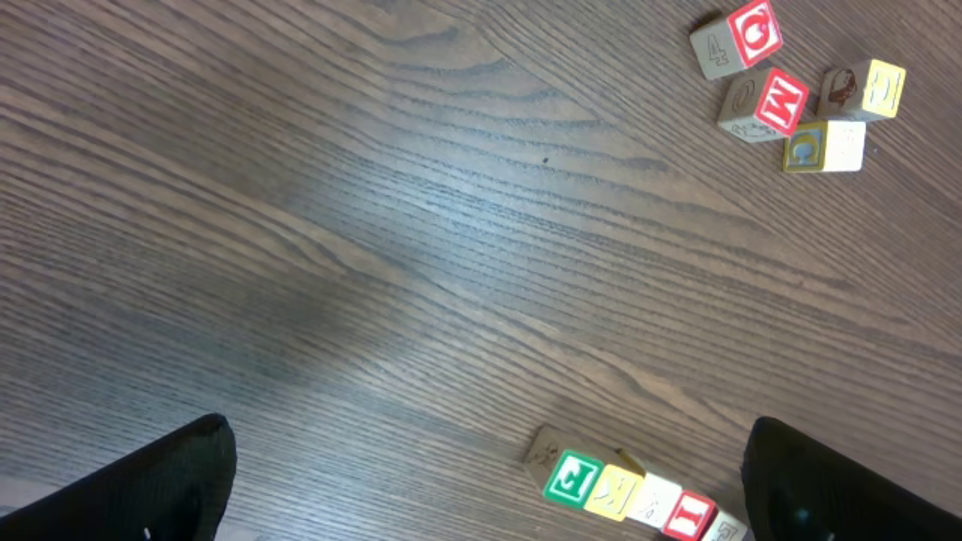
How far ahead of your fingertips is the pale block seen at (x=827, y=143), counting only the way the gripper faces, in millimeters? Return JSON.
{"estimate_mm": 225}

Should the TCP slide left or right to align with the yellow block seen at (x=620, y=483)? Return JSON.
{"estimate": "right"}

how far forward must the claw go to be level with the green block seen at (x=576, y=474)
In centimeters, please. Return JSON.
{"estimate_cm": 12.4}

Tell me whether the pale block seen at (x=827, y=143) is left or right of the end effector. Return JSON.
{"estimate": "right"}

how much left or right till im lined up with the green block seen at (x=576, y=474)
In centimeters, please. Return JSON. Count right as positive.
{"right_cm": 5.2}

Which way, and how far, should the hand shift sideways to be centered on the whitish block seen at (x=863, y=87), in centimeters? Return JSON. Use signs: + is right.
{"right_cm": 23.2}

